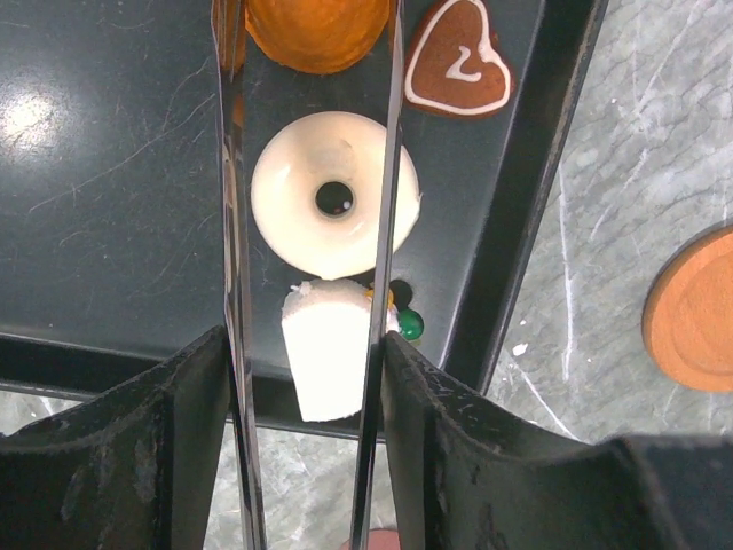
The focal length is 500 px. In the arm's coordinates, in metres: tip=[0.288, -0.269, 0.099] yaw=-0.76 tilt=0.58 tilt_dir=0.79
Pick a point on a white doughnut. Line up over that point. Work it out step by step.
White doughnut: pixel (335, 196)
Spot straight below the gripper: (311, 271)
Error right in the picture ≈ 0.010 m
Error up in the picture ≈ 0.032 m
Picture right, in the arm's axes = (cos(yaw), sin(yaw)) = (cos(-0.76), sin(-0.76)) = (0.725, -0.689)
Picture up, in the arm's axes = (-sin(yaw), cos(yaw)) = (0.689, 0.725)
Move = error right × picture right + error up × picture up = 0.010 × (0.725, -0.689) + 0.032 × (0.689, 0.725) = (0.029, 0.016) m
Target = tip + move = (0.288, -0.269) + (0.029, 0.016) = (0.317, -0.253) m
Distance to move = √(0.029² + 0.016²) = 0.033 m
Lined up before moving (within 0.02 m)? 0.033 ≥ 0.02, so no
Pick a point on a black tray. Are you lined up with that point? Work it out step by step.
Black tray: pixel (14, 229)
Spot straight below the gripper: (311, 271)
Error right in the picture ≈ -0.140 m
Error up in the picture ≈ 0.013 m
Picture right, in the arm's axes = (cos(yaw), sin(yaw)) = (cos(-0.76), sin(-0.76)) = (0.725, -0.689)
Picture up, in the arm's axes = (-sin(yaw), cos(yaw)) = (0.689, 0.725)
Move = error right × picture right + error up × picture up = -0.140 × (0.725, -0.689) + 0.013 × (0.689, 0.725) = (-0.093, 0.106) m
Target = tip + move = (0.288, -0.269) + (-0.093, 0.106) = (0.195, -0.163) m
Distance to move = √((-0.093)² + 0.106²) = 0.141 m
Lined up (within 0.02 m)? 0.141 ≥ 0.02, so no
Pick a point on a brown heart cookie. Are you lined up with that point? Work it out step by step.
Brown heart cookie: pixel (457, 59)
Spot straight below the gripper: (311, 271)
Error right in the picture ≈ 0.060 m
Error up in the picture ≈ 0.087 m
Picture right, in the arm's axes = (cos(yaw), sin(yaw)) = (cos(-0.76), sin(-0.76)) = (0.725, -0.689)
Picture up, in the arm's axes = (-sin(yaw), cos(yaw)) = (0.689, 0.725)
Move = error right × picture right + error up × picture up = 0.060 × (0.725, -0.689) + 0.087 × (0.689, 0.725) = (0.103, 0.022) m
Target = tip + move = (0.288, -0.269) + (0.103, 0.022) = (0.391, -0.247) m
Distance to move = √(0.103² + 0.022²) = 0.105 m
Lined up (within 0.02 m)? 0.105 ≥ 0.02, so no
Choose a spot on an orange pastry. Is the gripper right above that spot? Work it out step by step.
Orange pastry: pixel (317, 25)
Spot straight below the gripper: (311, 271)
Error right in the picture ≈ 0.003 m
Error up in the picture ≈ 0.095 m
Picture right, in the arm's axes = (cos(yaw), sin(yaw)) = (cos(-0.76), sin(-0.76)) = (0.725, -0.689)
Picture up, in the arm's axes = (-sin(yaw), cos(yaw)) = (0.689, 0.725)
Move = error right × picture right + error up × picture up = 0.003 × (0.725, -0.689) + 0.095 × (0.689, 0.725) = (0.068, 0.067) m
Target = tip + move = (0.288, -0.269) + (0.068, 0.067) = (0.356, -0.202) m
Distance to move = √(0.068² + 0.067²) = 0.095 m
Lined up (within 0.02 m)? 0.095 ≥ 0.02, so no
